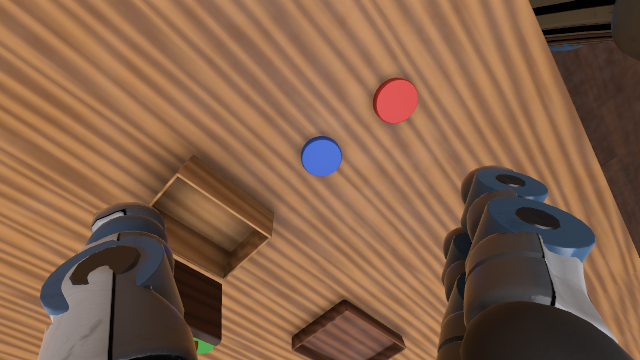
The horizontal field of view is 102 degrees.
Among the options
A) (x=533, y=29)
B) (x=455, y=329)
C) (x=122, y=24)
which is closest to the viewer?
(x=455, y=329)

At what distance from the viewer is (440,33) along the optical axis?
0.864 ft

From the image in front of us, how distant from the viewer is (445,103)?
0.297 meters

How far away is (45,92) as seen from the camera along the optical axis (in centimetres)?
25.1

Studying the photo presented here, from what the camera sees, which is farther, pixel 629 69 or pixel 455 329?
pixel 629 69

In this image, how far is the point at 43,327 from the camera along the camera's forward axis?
0.392 meters

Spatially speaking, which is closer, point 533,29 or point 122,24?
point 122,24

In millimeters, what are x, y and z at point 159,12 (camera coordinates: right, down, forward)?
(-143, -149, 232)

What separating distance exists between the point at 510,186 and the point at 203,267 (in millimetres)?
316

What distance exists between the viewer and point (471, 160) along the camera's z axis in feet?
1.100

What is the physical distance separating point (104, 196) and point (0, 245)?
154 mm

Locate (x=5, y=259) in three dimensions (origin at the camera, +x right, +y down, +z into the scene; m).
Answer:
(-0.399, 0.101, 0.332)

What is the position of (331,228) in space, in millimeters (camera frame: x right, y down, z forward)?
(16, 67, 362)

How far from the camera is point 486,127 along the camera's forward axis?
0.316 meters

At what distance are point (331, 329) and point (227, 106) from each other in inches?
15.94

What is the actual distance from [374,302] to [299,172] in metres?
0.278

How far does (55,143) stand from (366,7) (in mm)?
345

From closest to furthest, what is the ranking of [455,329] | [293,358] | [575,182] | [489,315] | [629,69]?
[489,315] < [455,329] < [575,182] < [293,358] < [629,69]

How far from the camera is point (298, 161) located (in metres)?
0.311

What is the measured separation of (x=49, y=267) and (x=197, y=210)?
21.9 centimetres

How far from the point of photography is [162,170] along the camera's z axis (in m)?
0.299

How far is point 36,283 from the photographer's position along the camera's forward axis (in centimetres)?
35.4

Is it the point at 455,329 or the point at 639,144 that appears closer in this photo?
the point at 455,329
